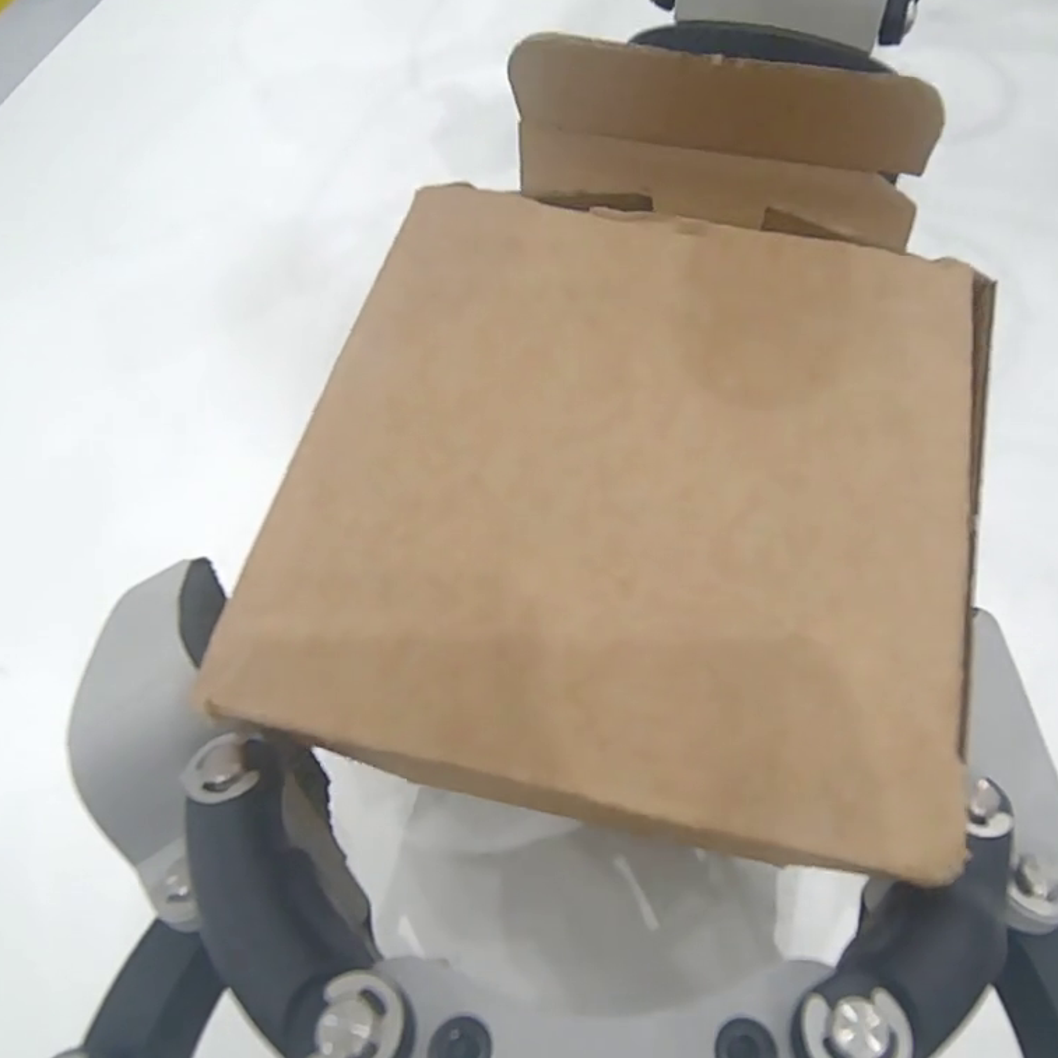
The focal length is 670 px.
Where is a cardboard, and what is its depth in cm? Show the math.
Pixel: (618, 530)
Edge pixels: (323, 395), (977, 489)
Size in the image = sqrt((977 - 323)**2 + (489 - 395)**2) = 661 px
True size ~ 8.6 cm
Depth = focal length * true size / size in the image = 670 * 8.6 / 661 = 8.7 cm
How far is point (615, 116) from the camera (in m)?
0.10
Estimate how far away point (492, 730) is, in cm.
7.1
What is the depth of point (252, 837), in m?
0.07
